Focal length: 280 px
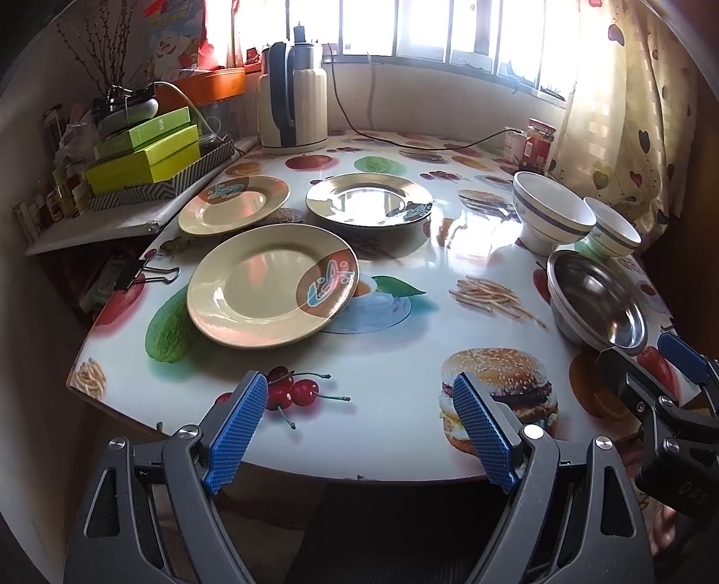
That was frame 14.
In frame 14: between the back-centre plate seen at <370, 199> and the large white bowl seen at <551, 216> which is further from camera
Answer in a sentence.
Depth comparison of the back-centre plate seen at <370, 199> and the large white bowl seen at <551, 216>: the farther is the back-centre plate.
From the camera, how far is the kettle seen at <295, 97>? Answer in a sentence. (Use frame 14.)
The range from the camera to the kettle seen at <295, 97> is 39.7 cm.
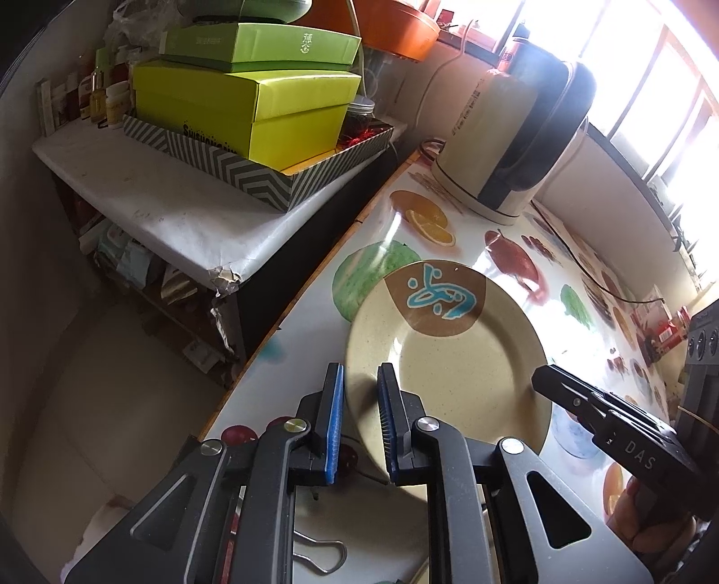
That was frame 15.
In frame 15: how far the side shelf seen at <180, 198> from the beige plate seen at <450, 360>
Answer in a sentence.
The real-world distance between the side shelf seen at <180, 198> and the beige plate seen at <450, 360> is approximately 24.3 cm.
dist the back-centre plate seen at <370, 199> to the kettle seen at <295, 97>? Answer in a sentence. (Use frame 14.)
The back-centre plate seen at <370, 199> and the kettle seen at <295, 97> are 29.1 cm apart.
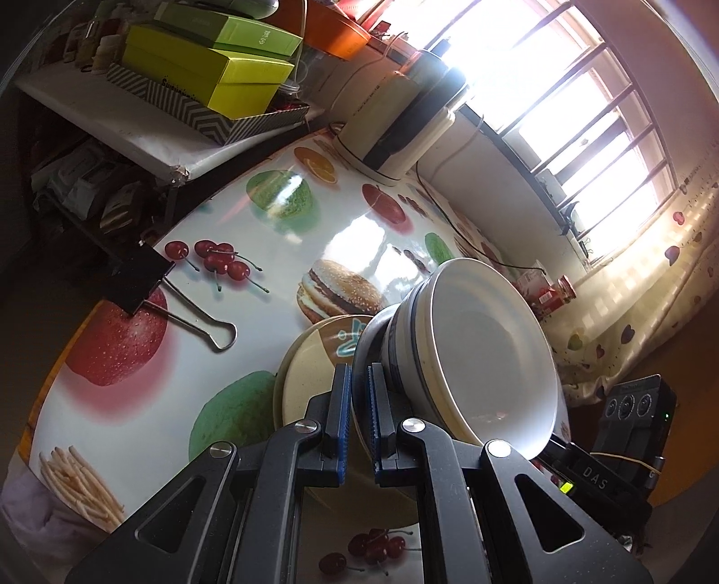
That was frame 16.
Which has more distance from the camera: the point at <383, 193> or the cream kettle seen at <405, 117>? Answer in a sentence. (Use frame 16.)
Comparing how far the cream kettle seen at <405, 117> and the point at <383, 193> are from the camera, the farther is the point at <383, 193>.
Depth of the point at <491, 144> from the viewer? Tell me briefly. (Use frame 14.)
The depth of the point at <491, 144> is 63.3 cm.
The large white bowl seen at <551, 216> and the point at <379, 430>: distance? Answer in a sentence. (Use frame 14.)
Taking depth into account, the large white bowl seen at <551, 216> and the point at <379, 430> are 24.8 cm apart.
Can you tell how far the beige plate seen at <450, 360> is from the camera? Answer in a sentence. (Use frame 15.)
In camera coordinates, the beige plate seen at <450, 360> has a depth of 15.0 cm.
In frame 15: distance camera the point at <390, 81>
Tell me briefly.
The point at <390, 81> sits 35.0 cm from the camera.
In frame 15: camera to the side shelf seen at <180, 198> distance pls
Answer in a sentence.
The estimated depth of the side shelf seen at <180, 198> from the camera is 19.0 cm.
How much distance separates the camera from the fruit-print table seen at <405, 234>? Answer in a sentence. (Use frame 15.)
The camera sees the fruit-print table seen at <405, 234> at a depth of 23.3 cm.
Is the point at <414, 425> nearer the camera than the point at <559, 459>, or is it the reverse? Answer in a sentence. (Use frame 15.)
Of the point at <414, 425> and the point at <559, 459>, the camera is closer to the point at <414, 425>.
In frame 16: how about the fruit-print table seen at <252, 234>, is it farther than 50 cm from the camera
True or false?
false
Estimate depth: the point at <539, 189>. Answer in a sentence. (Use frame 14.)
The range from the camera to the point at <539, 189> is 27.1 cm.
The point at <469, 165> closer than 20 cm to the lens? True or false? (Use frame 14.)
false
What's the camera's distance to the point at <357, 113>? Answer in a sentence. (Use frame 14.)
The range from the camera to the point at <357, 113> is 61.7 cm.
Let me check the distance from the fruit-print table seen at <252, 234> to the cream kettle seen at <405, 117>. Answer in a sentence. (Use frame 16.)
The cream kettle seen at <405, 117> lies at a distance from the fruit-print table seen at <252, 234> of about 25.3 cm.
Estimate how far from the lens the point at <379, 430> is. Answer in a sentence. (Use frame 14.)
The point at <379, 430> lies at roughly 14.8 cm from the camera.
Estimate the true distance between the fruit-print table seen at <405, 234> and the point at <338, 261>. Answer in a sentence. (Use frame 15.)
Taking depth into account, the fruit-print table seen at <405, 234> and the point at <338, 261> are 7.3 cm apart.
